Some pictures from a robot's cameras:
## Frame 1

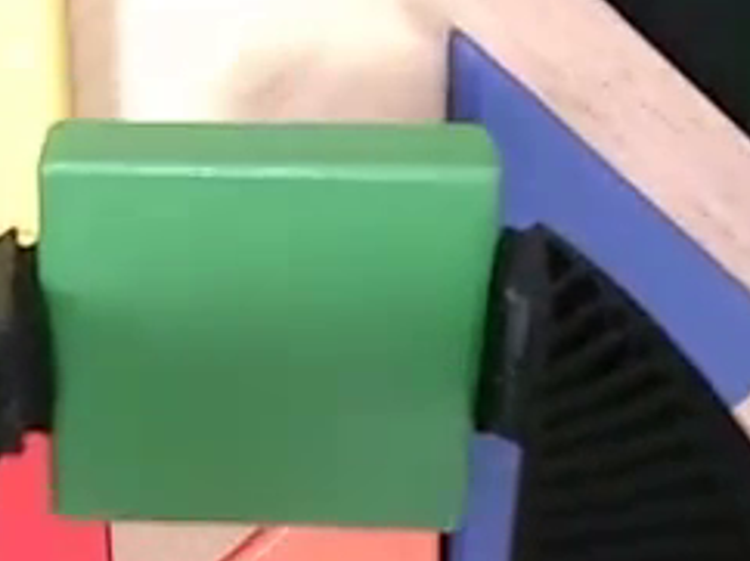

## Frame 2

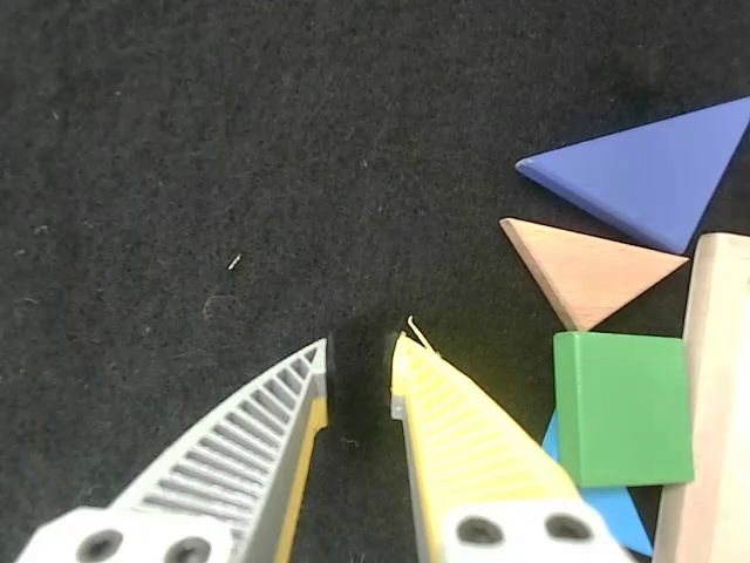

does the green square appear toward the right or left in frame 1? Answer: left
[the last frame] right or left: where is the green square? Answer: right
